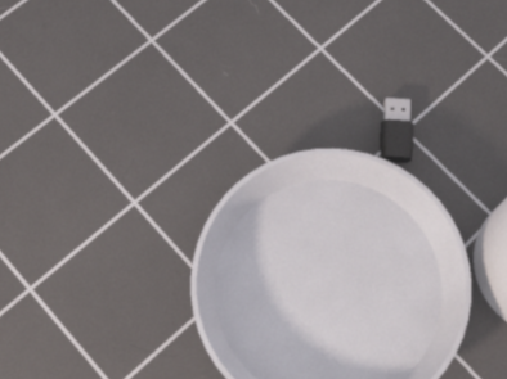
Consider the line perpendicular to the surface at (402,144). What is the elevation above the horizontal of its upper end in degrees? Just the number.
87
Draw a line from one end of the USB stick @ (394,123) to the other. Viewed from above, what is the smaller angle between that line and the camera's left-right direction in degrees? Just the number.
86
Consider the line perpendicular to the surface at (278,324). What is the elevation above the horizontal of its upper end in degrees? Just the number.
90
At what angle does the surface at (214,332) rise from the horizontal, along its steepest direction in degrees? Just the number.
72
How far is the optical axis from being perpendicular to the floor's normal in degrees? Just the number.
73
